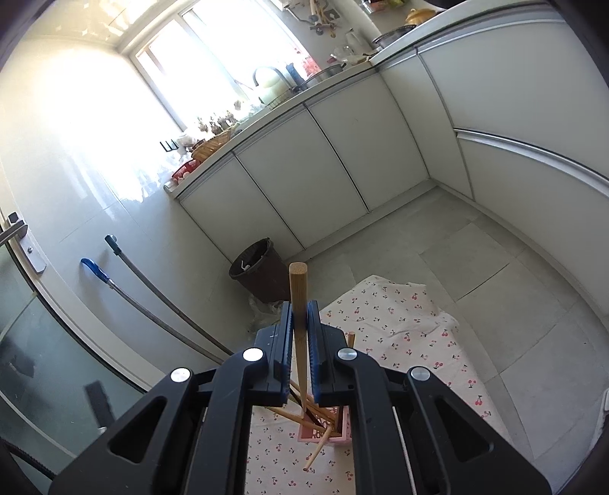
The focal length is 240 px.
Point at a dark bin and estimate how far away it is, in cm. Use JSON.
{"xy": [265, 277], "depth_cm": 103.0}
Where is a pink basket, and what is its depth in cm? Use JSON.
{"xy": [305, 433], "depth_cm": 26.7}
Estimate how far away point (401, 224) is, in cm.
111.0
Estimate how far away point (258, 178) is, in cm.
107.9
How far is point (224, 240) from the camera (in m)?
1.24
